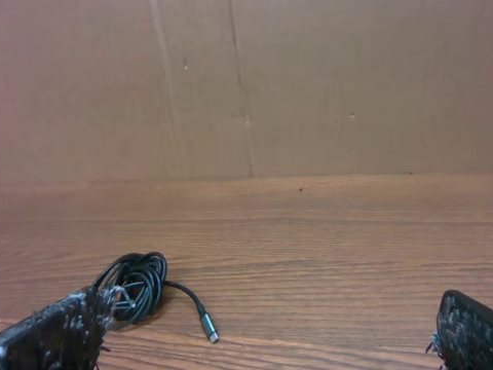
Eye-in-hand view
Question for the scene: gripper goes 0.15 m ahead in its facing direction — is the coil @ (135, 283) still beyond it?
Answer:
Yes
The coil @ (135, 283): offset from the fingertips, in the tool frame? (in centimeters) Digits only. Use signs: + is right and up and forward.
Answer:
-15.1, -16.9, 20.1
